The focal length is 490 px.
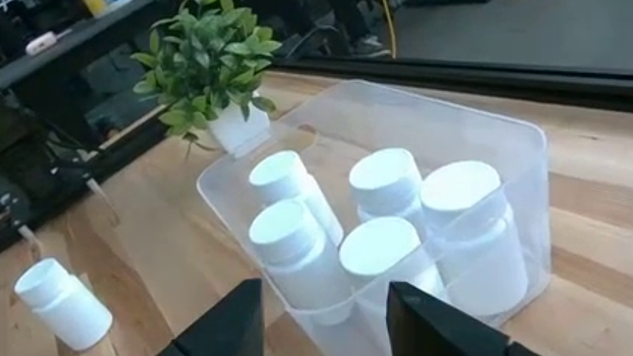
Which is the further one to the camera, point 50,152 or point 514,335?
point 50,152

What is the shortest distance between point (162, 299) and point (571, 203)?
300 mm

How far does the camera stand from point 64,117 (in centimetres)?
113.9

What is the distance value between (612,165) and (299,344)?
0.214m

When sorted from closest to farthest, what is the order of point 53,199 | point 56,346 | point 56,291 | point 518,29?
1. point 56,291
2. point 56,346
3. point 53,199
4. point 518,29

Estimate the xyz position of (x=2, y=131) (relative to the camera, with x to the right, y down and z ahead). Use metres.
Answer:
(-0.385, -0.058, 0.581)

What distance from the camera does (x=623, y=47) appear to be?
2142mm

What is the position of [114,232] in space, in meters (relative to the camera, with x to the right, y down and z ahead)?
(-0.226, 0.061, 0.532)

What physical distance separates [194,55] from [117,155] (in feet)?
0.970

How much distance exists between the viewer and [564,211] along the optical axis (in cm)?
28.8

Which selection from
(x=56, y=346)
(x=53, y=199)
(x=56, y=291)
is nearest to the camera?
(x=56, y=291)

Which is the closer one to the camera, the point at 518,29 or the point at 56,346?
the point at 56,346

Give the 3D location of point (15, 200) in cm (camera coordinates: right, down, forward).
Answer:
(-42.7, 3.2, 66.9)

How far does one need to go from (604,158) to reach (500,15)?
9.572 ft

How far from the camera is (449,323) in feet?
0.267

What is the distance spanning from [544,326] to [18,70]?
122.5 cm

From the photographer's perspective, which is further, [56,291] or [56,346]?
[56,346]

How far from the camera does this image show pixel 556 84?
37.8 centimetres

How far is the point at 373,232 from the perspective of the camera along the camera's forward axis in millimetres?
219

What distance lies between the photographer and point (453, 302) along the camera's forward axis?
0.224 m

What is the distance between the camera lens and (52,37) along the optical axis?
125.3 cm

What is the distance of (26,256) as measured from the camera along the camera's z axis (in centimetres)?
58.6

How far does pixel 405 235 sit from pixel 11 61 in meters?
1.301
